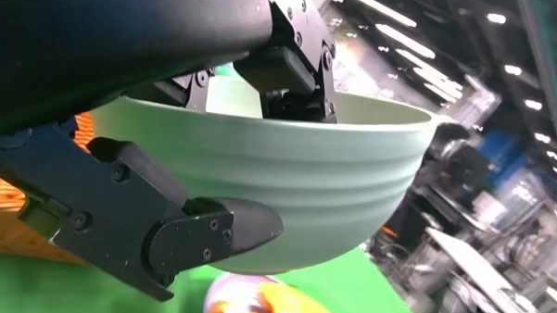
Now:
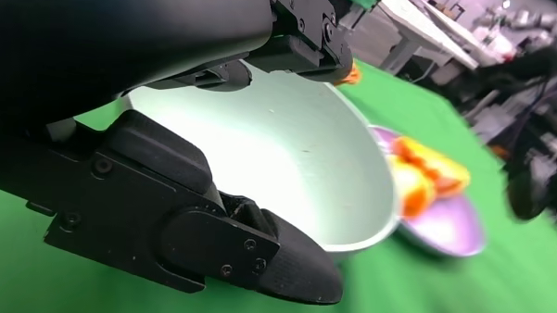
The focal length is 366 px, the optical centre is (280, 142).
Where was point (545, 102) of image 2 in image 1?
[420, 186]
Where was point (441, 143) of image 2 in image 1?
[320, 263]
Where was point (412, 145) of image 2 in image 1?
[276, 299]
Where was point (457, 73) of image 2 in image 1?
hidden
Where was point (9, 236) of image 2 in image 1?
out of view
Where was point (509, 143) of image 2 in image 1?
[396, 221]
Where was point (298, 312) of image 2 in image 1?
out of view
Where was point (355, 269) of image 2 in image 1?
out of view
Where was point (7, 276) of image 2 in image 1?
out of view
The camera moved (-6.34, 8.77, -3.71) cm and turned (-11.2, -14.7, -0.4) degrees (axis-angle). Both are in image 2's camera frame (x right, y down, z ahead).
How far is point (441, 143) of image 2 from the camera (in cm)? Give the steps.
Match in image 1: (320, 263)
Lens distortion: small
Corrected for the turn = (320, 263) rotated by (11.2, 14.7, 0.4) degrees = (415, 193)
Disparity in y = 193 - 143 = 50 px
Pixels from centre = 193 - 142 = 51 px
Depth = (focal length · move down - pixels from centre · move ahead) / disparity = (366 · 8.77 - 51 · (-3.71)) / 50 = (3209.82 - (-189.21)) / 50 = 3399.03 / 50 = 68.0 cm
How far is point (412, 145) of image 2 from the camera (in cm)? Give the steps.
Match in image 1: (276, 299)
Lens distortion: small
Corrected for the turn = (276, 299) rotated by (11.2, 14.7, 0.4) degrees = (368, 223)
Disparity in y = 223 - 145 = 78 px
Pixels from centre = 223 - 142 = 81 px
Depth = (focal length · move down - pixels from centre · move ahead) / disparity = (366 · 8.77 - 81 · (-3.71)) / 78 = (3209.82 - (-300.51)) / 78 = 3510.33 / 78 = 45.0 cm
